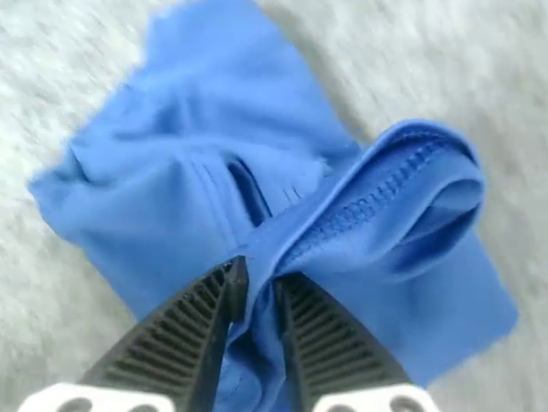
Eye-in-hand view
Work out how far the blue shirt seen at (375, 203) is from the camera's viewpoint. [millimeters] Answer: 127 mm
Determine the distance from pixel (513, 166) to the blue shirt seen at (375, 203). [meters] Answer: 0.095 m
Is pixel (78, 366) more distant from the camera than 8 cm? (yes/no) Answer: Yes
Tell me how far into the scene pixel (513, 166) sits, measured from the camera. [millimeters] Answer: 180 mm
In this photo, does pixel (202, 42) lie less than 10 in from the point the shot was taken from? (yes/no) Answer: Yes
